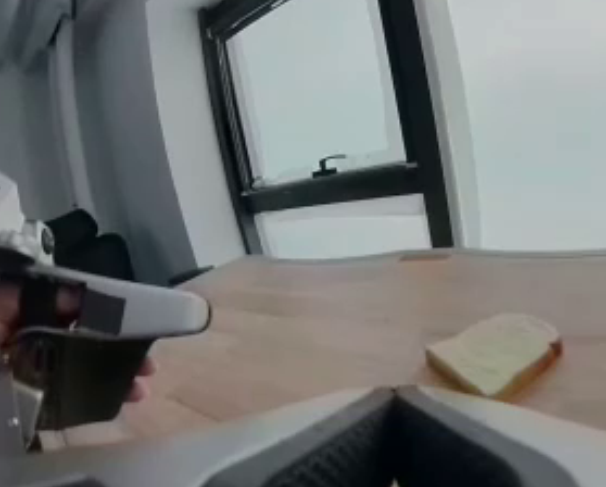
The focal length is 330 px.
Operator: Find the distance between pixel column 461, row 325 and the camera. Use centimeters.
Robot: 40.4 centimeters.
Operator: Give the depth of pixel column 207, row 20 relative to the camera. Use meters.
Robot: 1.315 meters.
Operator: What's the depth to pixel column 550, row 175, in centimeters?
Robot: 73.7 centimeters.
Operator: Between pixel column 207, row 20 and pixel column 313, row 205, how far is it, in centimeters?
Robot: 97.1 centimeters.
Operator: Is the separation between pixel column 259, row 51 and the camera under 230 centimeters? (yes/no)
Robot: Yes.
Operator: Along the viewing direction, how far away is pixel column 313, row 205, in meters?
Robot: 1.279 meters.
